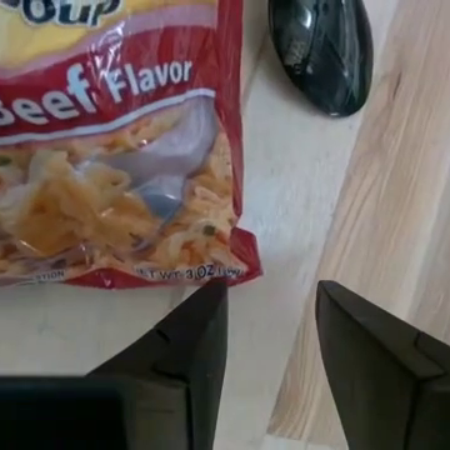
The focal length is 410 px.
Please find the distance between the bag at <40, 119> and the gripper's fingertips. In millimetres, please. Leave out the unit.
70

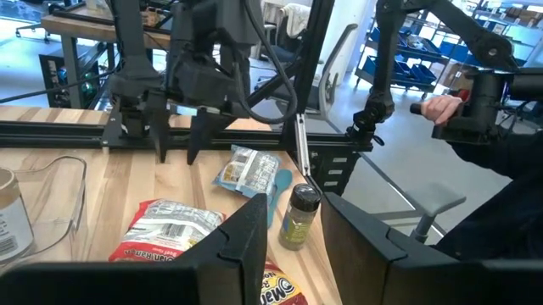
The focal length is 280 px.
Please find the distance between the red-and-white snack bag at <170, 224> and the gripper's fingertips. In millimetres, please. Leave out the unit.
321

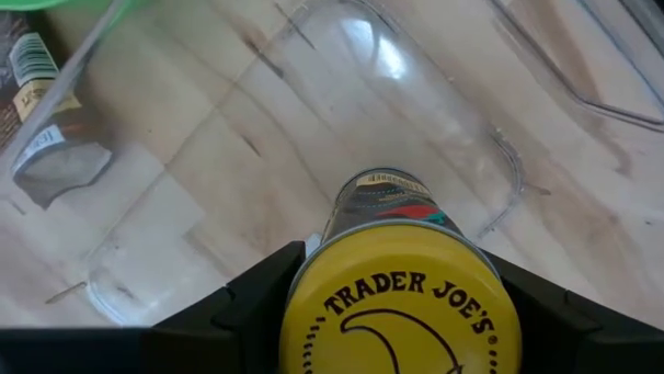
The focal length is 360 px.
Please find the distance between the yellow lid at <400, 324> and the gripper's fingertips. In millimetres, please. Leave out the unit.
42

